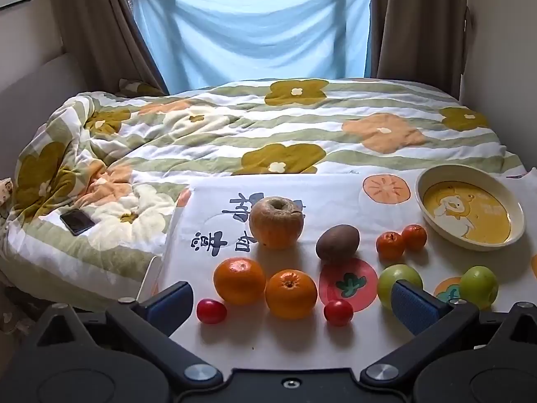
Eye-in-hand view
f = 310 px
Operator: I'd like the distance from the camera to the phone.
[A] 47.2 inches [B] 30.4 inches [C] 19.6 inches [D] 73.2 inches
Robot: [B] 30.4 inches
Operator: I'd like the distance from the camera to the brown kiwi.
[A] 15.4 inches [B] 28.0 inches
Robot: [A] 15.4 inches
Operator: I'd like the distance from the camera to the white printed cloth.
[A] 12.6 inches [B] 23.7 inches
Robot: [A] 12.6 inches
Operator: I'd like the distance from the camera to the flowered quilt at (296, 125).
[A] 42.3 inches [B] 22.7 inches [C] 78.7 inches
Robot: [A] 42.3 inches
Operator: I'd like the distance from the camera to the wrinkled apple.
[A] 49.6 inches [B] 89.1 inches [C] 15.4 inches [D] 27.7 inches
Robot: [C] 15.4 inches
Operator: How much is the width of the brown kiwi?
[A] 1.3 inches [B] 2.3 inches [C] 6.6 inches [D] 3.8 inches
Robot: [B] 2.3 inches
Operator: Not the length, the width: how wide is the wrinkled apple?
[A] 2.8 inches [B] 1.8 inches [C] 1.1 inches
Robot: [A] 2.8 inches
